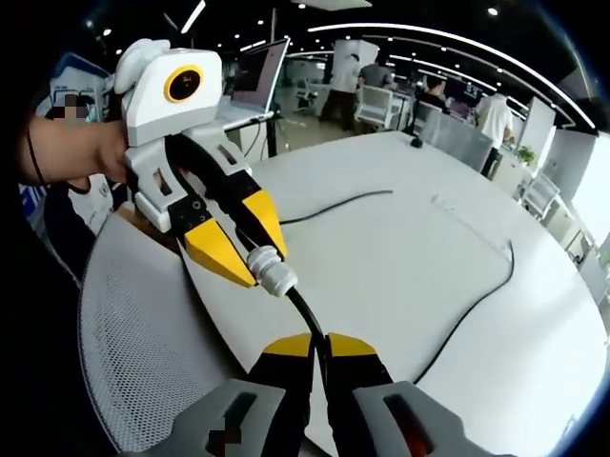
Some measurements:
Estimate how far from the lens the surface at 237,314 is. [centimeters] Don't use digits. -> Twenty-six centimetres.
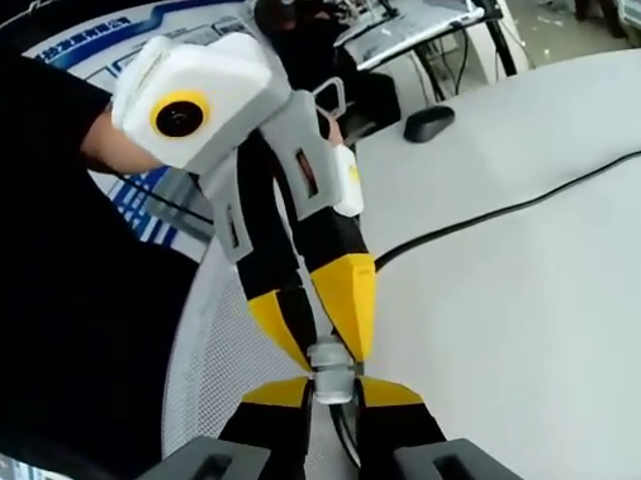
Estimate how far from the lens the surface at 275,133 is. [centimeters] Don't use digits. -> Thirteen centimetres.
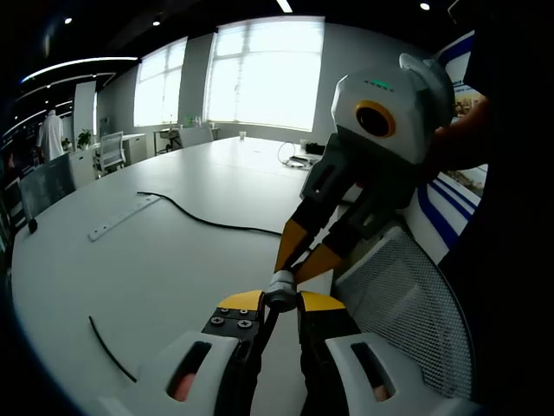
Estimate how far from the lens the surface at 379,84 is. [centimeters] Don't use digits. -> Seven centimetres.
